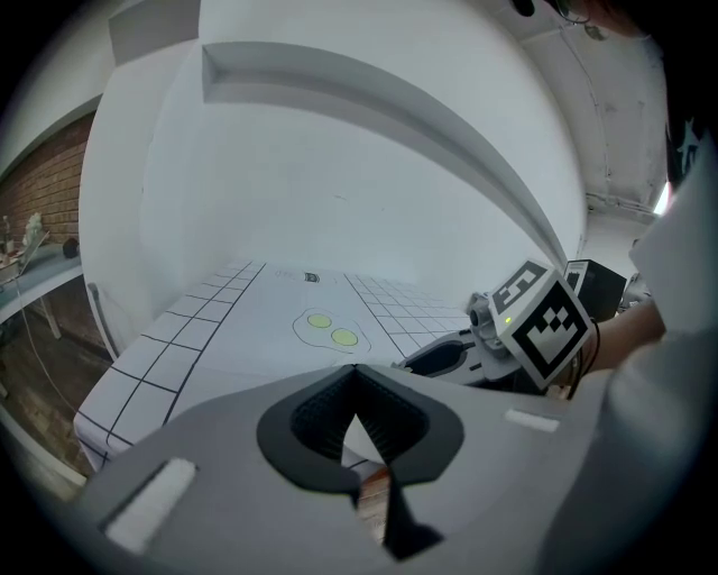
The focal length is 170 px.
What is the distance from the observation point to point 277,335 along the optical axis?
0.245m

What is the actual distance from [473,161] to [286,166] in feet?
2.909

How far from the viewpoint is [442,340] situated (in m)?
0.191

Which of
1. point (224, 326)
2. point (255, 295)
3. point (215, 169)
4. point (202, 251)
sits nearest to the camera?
point (224, 326)

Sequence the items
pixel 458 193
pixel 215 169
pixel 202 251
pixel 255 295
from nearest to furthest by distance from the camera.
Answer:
pixel 255 295, pixel 215 169, pixel 202 251, pixel 458 193

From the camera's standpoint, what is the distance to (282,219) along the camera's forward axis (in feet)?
1.754

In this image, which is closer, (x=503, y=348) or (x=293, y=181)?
(x=503, y=348)

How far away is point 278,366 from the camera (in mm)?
189

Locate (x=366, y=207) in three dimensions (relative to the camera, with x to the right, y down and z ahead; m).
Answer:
(0.032, -0.293, 0.605)

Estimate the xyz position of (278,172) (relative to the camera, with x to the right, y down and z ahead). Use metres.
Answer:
(-0.261, -0.373, 0.472)

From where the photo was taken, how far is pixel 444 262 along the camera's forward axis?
0.821 metres

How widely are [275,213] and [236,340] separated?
463mm

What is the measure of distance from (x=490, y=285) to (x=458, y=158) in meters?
0.887

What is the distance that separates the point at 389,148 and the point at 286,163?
384 mm

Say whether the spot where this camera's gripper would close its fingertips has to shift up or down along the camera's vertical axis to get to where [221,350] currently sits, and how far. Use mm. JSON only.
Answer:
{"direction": "down", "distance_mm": 33}

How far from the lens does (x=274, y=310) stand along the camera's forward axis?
0.307m

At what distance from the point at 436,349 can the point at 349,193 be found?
1.878 feet

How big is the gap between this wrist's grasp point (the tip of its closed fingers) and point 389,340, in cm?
20.9

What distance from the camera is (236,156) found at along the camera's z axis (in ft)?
1.327

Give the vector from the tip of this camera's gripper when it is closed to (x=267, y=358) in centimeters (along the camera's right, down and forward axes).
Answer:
(-12.5, 4.3, 8.6)

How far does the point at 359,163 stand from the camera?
0.535 m

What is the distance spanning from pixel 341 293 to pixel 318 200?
34.0 cm

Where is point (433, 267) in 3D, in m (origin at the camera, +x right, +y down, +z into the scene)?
(0.383, -0.086, 0.810)

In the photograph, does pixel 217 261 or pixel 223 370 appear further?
pixel 217 261

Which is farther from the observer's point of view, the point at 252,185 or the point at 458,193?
the point at 458,193

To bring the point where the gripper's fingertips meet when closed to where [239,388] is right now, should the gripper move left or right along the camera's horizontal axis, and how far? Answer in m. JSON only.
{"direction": "left", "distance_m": 0.134}

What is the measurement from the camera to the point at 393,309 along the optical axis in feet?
1.477
